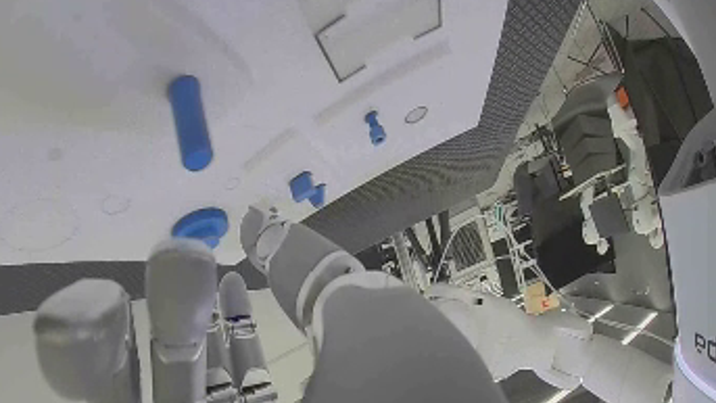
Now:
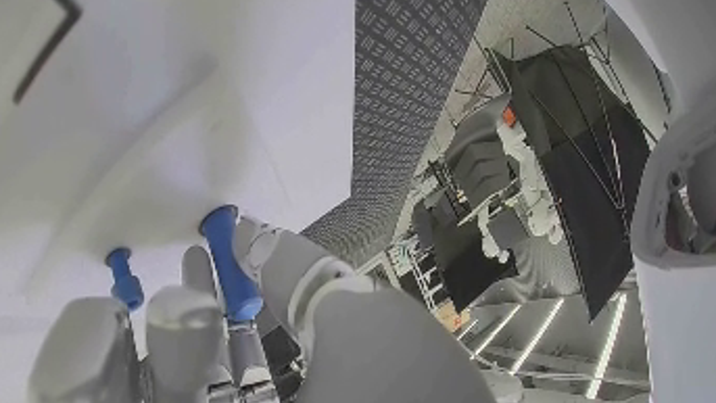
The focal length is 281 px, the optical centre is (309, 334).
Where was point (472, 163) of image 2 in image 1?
[579, 136]
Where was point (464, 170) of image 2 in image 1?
[571, 140]
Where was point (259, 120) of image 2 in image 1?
[449, 65]
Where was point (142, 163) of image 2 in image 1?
[403, 70]
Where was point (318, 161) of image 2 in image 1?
[466, 95]
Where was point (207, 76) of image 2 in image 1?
[439, 42]
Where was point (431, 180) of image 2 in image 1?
[536, 145]
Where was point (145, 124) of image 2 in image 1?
[412, 53]
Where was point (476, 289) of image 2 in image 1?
[569, 275]
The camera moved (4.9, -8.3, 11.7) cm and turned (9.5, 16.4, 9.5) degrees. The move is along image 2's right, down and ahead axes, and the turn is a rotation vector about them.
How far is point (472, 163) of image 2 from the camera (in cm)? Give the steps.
In image 1: (579, 136)
Lens distortion: too large to triangulate
Depth ≈ 132.5 cm
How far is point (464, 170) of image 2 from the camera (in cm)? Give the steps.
In image 1: (571, 140)
Lens distortion: too large to triangulate
Depth ≈ 137.2 cm
